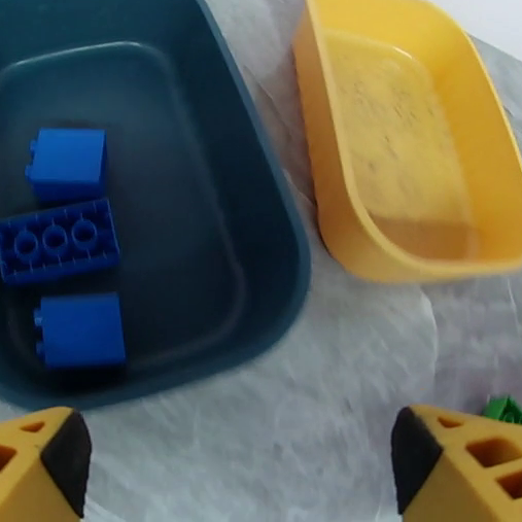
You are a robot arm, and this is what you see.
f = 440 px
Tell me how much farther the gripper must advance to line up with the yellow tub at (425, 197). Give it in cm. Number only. 22.1
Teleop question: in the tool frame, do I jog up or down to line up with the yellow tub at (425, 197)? down
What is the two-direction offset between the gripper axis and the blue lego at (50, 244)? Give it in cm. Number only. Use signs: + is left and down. (+10.1, +2.3)
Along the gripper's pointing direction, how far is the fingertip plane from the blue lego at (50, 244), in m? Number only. 0.121
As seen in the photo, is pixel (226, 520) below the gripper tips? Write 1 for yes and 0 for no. 1
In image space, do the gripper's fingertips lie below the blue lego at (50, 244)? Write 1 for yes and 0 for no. 1
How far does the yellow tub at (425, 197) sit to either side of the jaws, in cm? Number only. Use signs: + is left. -13.7
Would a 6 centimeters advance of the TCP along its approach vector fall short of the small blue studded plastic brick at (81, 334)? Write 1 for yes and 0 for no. 1
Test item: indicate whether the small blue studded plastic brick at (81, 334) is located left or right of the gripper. left
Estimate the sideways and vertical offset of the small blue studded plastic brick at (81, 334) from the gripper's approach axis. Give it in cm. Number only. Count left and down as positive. (+7.6, +4.6)
